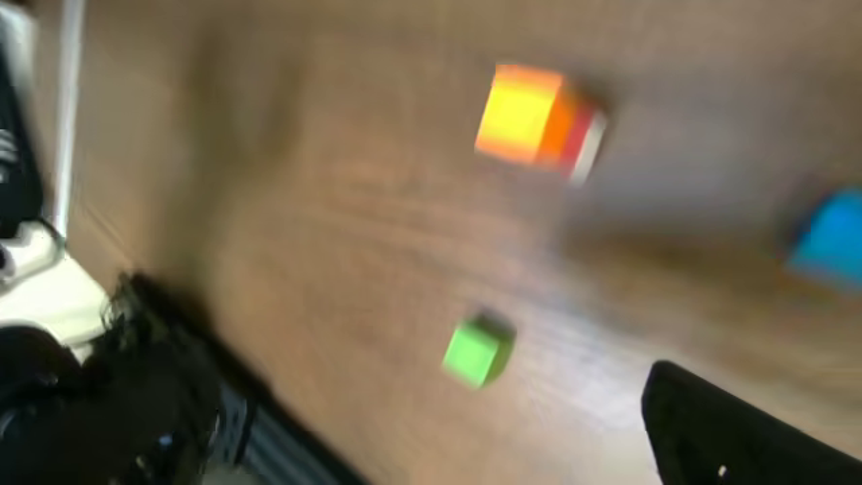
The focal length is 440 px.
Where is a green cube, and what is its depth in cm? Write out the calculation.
Pixel: (474, 352)
Edges: (452, 334), (506, 361)
Apparent size = sqrt((506 - 452)^2 + (361 - 334)^2) = 60 px
True size: about 3.3 cm
Depth = focal length * true size / apparent size = 440 * 3.3 / 60 = 24.2 cm
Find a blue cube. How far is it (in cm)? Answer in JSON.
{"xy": [833, 236], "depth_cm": 15.3}
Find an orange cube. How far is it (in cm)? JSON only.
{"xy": [519, 115], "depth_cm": 16.7}
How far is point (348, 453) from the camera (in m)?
0.315
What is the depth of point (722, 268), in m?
0.192
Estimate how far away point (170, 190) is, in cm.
43.4
